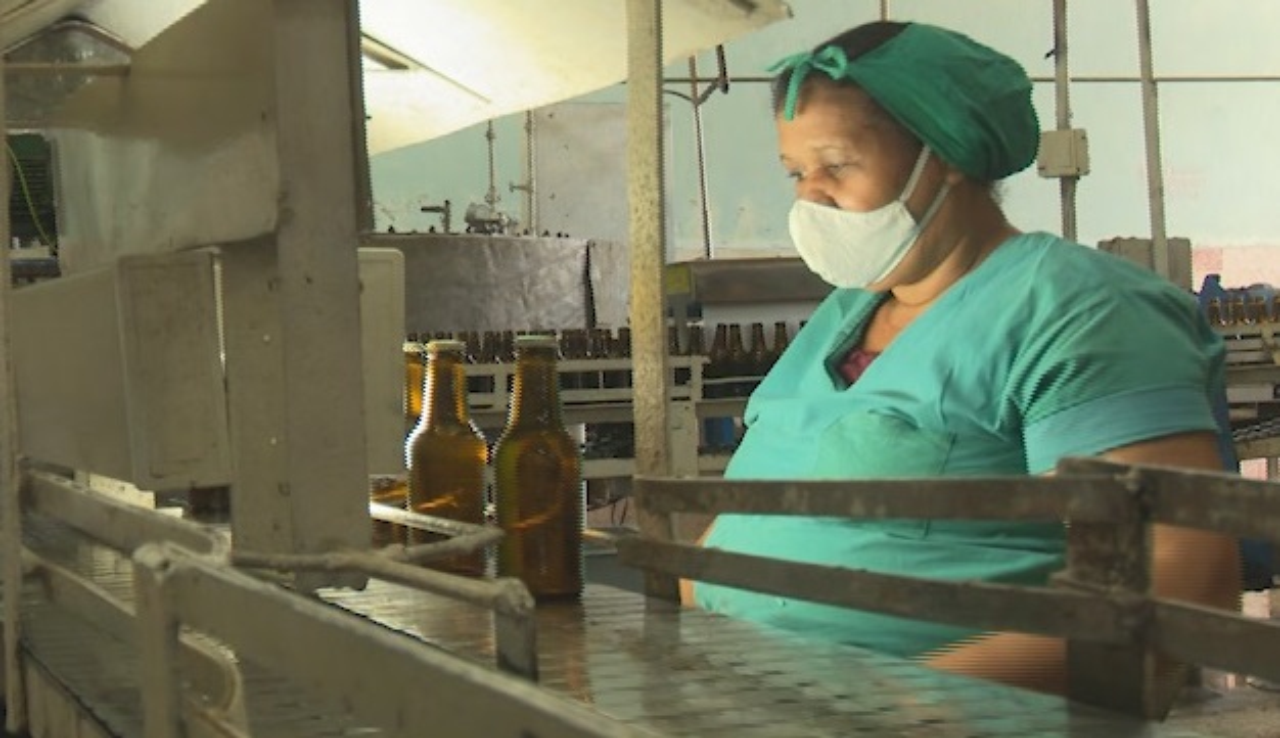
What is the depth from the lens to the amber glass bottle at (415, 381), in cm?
157.6
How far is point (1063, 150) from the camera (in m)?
3.033
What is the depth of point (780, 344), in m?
4.098
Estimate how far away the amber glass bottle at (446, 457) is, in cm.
136.6
